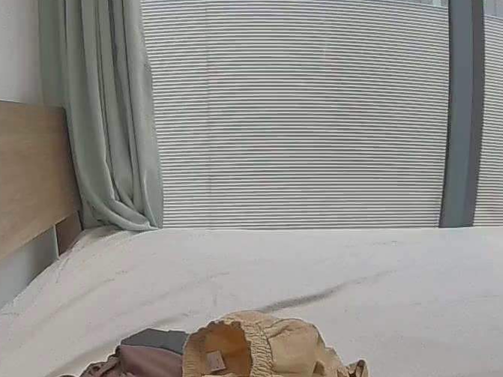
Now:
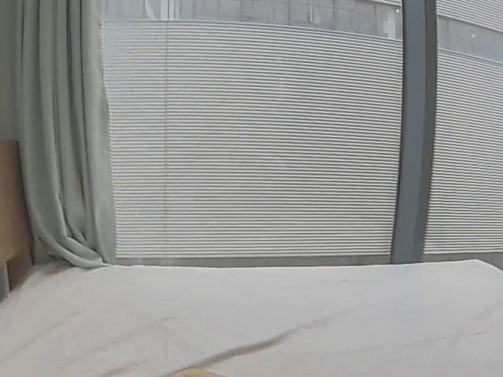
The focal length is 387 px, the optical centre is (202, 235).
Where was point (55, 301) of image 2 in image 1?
[104, 261]
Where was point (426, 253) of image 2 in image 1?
[477, 220]
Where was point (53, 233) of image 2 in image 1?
[102, 197]
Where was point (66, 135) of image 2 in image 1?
[112, 100]
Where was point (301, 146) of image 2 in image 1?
[348, 107]
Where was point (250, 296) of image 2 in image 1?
[298, 255]
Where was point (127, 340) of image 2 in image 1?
[176, 294]
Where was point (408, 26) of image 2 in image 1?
out of view
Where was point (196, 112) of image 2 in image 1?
[240, 75]
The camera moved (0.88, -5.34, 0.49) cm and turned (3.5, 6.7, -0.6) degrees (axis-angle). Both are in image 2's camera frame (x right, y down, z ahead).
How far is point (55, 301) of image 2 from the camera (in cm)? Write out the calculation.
In image 1: (104, 261)
Lens distortion: too large to triangulate
Estimated depth ≈ 108.0 cm
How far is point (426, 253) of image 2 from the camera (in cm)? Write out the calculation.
In image 1: (477, 220)
Lens distortion: too large to triangulate
Estimated depth ≈ 159.7 cm
